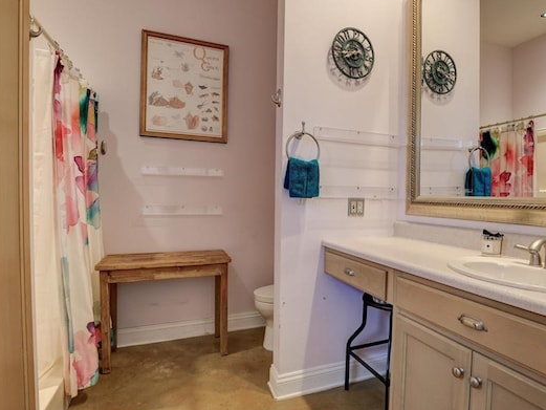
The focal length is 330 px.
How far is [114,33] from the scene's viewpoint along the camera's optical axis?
2.39 metres

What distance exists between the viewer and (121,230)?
8.05 ft

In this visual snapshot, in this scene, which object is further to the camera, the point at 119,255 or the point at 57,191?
the point at 119,255

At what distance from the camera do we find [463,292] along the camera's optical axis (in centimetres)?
96

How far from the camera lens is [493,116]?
1.50m

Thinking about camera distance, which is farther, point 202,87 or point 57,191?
point 202,87

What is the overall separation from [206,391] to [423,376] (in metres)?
1.26

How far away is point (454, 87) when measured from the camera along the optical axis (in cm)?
172

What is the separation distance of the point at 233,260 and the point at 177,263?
0.59 metres

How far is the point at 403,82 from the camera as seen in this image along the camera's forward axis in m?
1.95

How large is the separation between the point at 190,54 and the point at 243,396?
2362 mm

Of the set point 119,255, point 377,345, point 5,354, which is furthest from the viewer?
point 119,255

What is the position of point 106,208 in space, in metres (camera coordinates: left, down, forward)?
(1.18, 0.02, 2.42)

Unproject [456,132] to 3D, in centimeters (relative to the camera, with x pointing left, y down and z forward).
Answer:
(-99, -39, 170)

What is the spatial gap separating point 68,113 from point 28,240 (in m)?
0.85

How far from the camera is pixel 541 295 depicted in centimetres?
78

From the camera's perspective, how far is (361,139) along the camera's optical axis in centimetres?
189

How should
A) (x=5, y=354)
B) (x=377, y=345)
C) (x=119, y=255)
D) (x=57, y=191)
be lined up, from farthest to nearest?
(x=119, y=255) → (x=377, y=345) → (x=57, y=191) → (x=5, y=354)

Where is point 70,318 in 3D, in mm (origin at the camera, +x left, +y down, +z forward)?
(1001, 564, 1698)

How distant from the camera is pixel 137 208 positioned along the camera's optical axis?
2.48m

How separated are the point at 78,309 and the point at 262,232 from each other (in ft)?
4.62

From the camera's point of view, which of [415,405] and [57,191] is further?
[57,191]

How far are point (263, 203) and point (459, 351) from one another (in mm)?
1963
